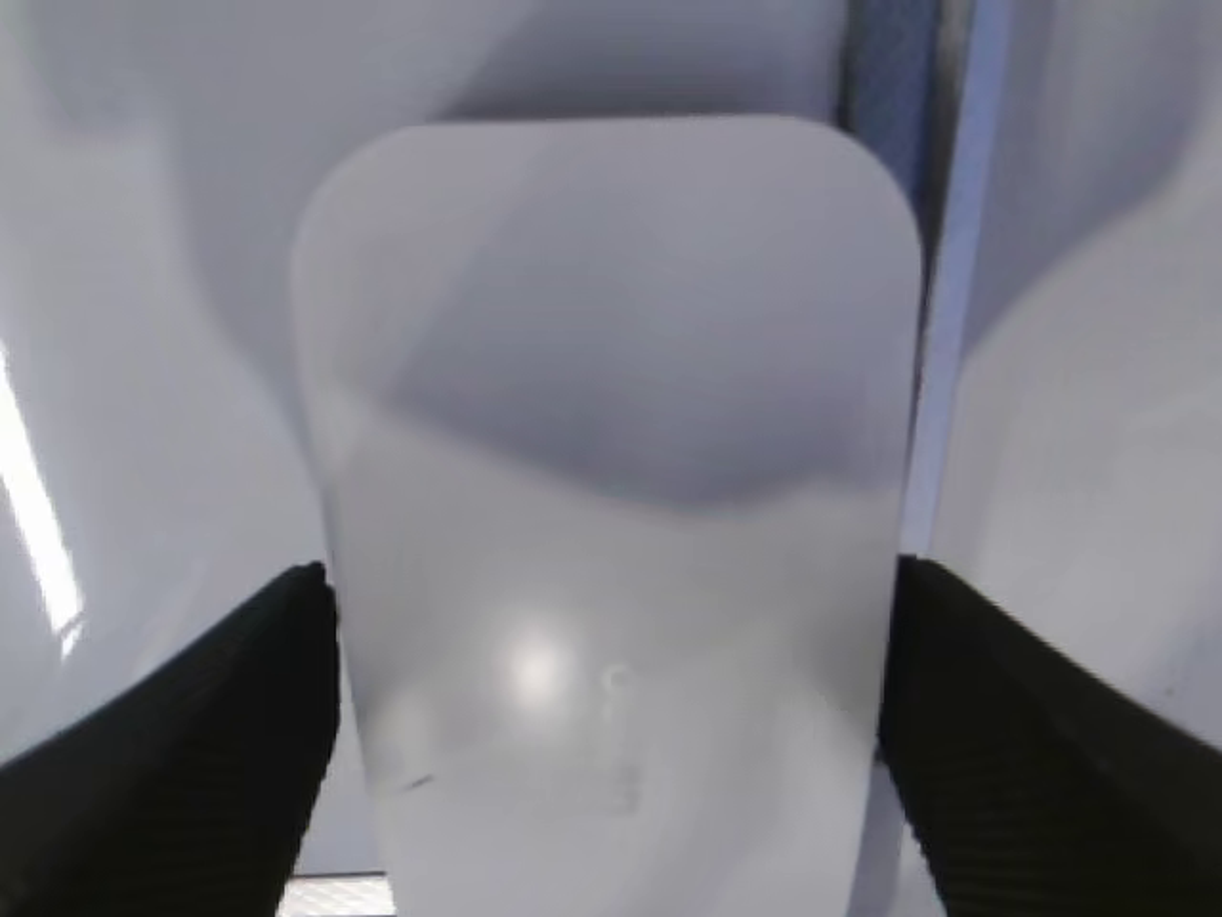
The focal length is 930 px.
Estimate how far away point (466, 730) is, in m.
0.112
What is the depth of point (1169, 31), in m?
0.121
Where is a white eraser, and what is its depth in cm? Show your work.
Pixel: (611, 440)
Endpoints: (327, 515), (898, 515)
Size in pixels = 898 - 327 = 571 px
Real size: about 6.2 cm
Depth = focal length * real size / size in pixels = 930 * 6.2 / 571 = 10.1 cm
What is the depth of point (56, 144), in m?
0.116
